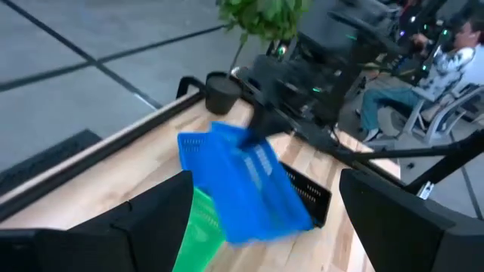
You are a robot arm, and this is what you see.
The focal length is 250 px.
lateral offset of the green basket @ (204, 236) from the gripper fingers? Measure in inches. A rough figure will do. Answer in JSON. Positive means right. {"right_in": -4}
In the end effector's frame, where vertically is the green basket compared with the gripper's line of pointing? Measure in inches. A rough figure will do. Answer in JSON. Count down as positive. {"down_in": 12}
